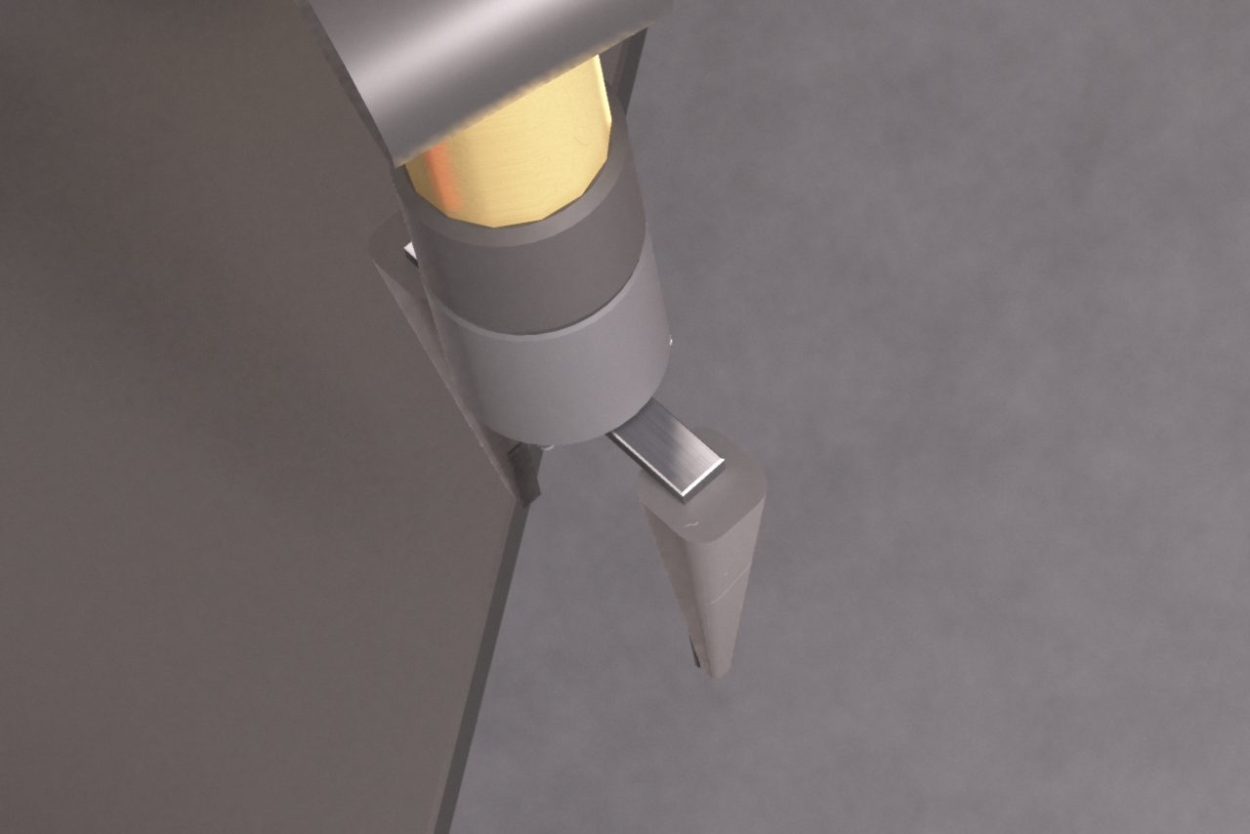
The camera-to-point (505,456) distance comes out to 105 cm.
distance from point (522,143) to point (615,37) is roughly 4 cm
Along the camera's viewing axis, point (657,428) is 93 cm out.
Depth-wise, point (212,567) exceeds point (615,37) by 40 cm.
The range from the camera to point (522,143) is 82 cm.
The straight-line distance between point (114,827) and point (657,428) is 33 cm.
